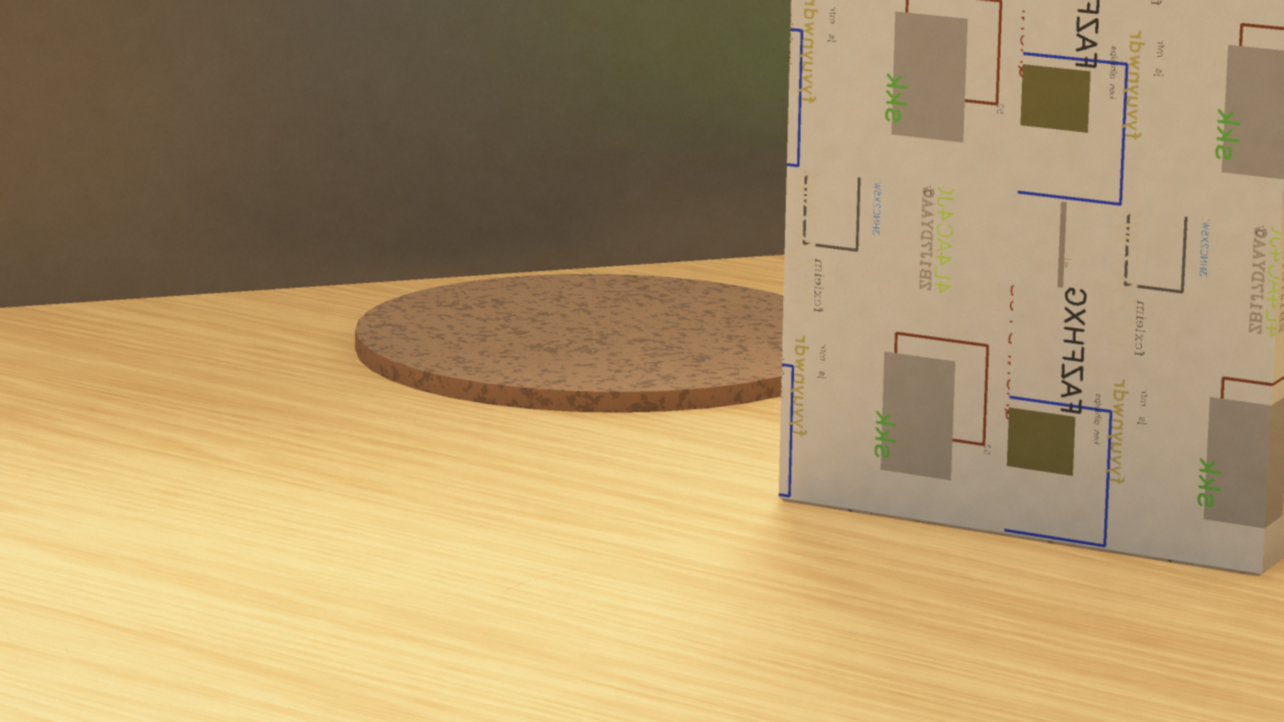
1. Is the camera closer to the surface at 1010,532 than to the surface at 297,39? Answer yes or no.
yes
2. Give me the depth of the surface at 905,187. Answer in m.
0.705 m
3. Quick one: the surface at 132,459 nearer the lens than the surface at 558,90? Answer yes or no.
yes
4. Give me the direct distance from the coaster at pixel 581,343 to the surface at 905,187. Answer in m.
0.130 m
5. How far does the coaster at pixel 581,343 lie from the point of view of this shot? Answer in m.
0.819 m
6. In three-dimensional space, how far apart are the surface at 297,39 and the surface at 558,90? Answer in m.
0.058 m
